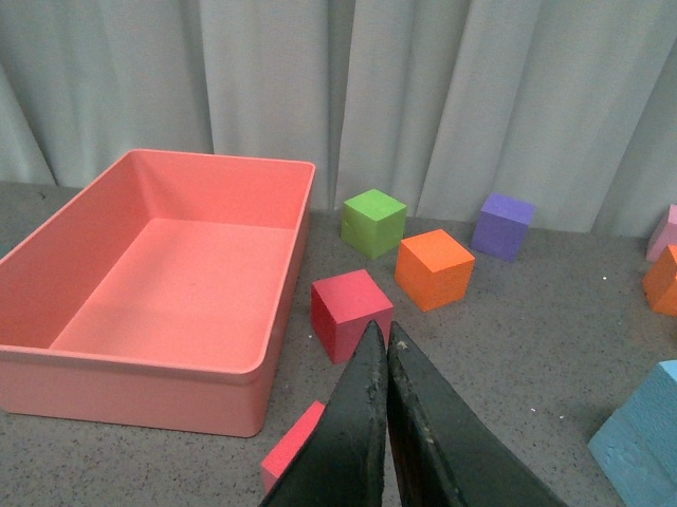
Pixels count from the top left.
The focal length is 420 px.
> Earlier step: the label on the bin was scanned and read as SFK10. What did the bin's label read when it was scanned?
SFK10
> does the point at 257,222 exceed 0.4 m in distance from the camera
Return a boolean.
true
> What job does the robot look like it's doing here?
It seems to be picking up colored blocks, probably to put them in the bin.
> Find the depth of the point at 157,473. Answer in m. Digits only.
0.318
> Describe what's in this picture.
A dark gripper reaches over a gray surface with scattered colored blocks and an empty pink bin, in front of a light gray curtain.
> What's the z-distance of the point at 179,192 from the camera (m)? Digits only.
0.575
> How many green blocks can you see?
There is one green block.
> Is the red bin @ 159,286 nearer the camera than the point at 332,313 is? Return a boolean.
false
